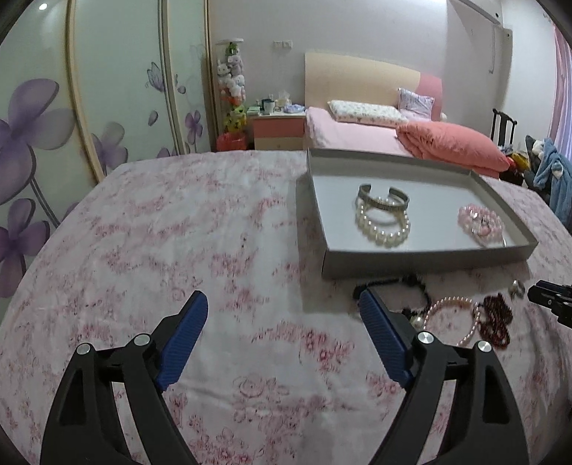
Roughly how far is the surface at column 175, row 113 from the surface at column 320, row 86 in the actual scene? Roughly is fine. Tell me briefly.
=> roughly 1302 mm
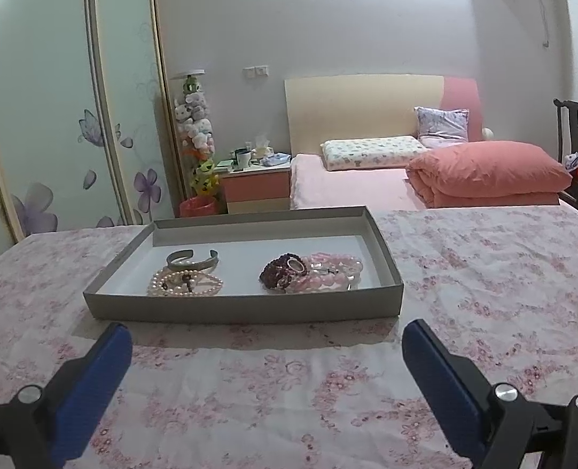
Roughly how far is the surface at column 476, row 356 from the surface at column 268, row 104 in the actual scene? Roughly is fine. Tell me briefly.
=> roughly 2266 mm
